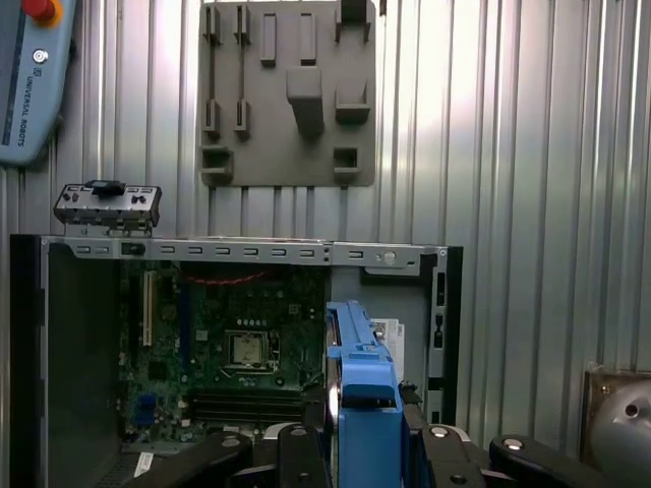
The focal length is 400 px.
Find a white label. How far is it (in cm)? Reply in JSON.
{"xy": [390, 329], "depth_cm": 32.8}
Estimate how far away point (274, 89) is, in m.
0.475
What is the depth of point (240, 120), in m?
0.457
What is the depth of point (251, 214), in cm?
48.7
